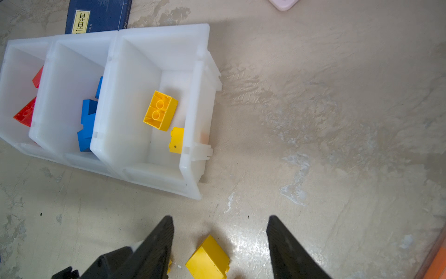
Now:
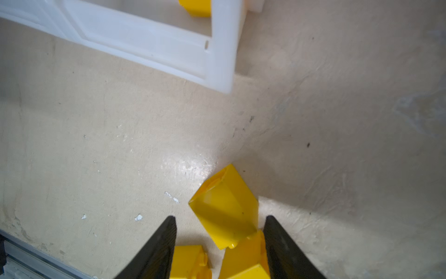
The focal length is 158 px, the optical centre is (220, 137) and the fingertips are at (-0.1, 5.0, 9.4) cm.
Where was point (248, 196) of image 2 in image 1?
[220, 255]
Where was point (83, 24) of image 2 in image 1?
[132, 176]
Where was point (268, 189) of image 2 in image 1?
[233, 247]
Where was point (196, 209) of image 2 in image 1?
[190, 269]
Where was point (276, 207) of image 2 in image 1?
[240, 260]
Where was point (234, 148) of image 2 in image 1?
[210, 224]
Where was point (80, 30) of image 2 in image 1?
[130, 178]
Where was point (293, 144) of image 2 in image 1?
[240, 217]
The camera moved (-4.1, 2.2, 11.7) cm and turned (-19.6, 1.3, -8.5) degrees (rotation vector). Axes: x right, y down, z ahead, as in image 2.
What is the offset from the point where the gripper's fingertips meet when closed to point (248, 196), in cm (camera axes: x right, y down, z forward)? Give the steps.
Match in image 1: (220, 255)
Lens distortion: small
Corrected for the turn = (220, 255) rotated by (19.6, -1.3, 8.5) degrees = (206, 185)
Parallax in x = 206 − 248 = -42 px
Pixels from centre = 206 − 220 = -14 px
Depth = (focal length × move right − pixels from centre × move ahead) / parallax = (158 × (-4.1) − (-14) × 11.7) / (-42) = (-647.8 − (-163.8)) / (-42) = -484 / (-42) = 11.5 cm
Right of the camera ≈ 2.1 cm
Down from the camera ≈ 4.0 cm
Offset = (right, down, depth) − fingertips = (2.1, 4.0, 11.5) − (-0.1, 5.0, 9.4) = (2.2, -1.0, 2.1) cm
If I closed now, would that point be between the fingertips? no
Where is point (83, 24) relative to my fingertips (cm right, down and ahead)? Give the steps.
Match in image 1: (132, 176)
Lens distortion: small, but non-square pixels can throw off triangulation
Depth ≈ 9.4 cm
Right of the camera ≈ -8.3 cm
Down from the camera ≈ -6.3 cm
Offset = (right, down, depth) − fingertips = (-8.3, -6.3, 9.4) − (-0.1, 5.0, 9.4) = (-8.2, -11.3, 0.0) cm
If I closed now, would that point be between the fingertips? no
